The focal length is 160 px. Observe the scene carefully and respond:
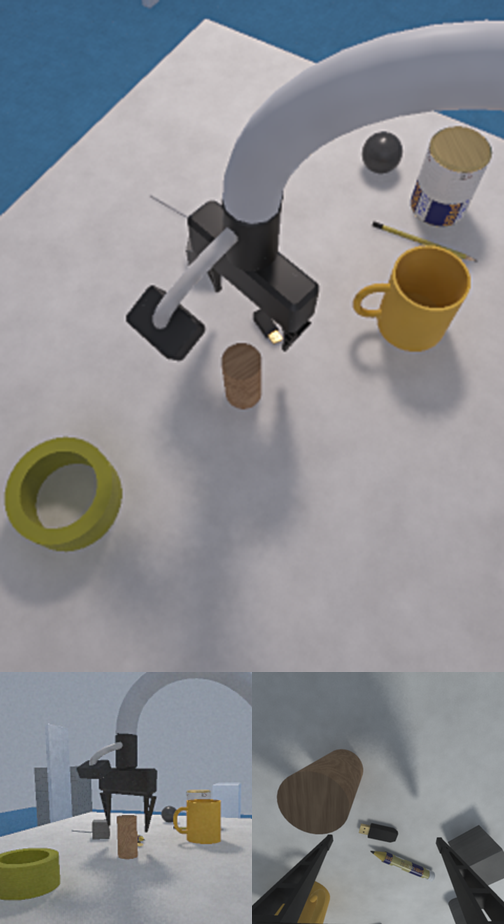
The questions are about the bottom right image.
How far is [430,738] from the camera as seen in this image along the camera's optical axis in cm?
15.8

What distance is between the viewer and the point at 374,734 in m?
0.158

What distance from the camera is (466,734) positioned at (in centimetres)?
15.6

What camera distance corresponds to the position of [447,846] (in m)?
0.142

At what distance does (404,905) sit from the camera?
271mm

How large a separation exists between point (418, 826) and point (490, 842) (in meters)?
0.081

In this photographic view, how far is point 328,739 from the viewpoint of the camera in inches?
6.34

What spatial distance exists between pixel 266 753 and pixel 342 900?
9.52 inches

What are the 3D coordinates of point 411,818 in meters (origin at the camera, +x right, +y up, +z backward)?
(0.043, -0.025, -0.198)

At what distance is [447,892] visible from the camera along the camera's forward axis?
0.842 feet

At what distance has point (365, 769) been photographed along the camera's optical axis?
0.173 m

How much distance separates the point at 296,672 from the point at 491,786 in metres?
0.225

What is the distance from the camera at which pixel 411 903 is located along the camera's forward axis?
0.882ft

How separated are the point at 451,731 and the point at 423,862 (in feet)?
0.575

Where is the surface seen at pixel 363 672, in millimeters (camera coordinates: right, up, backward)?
(-12, 107, -138)

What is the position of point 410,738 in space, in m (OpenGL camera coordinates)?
(0.033, 0.060, -0.159)
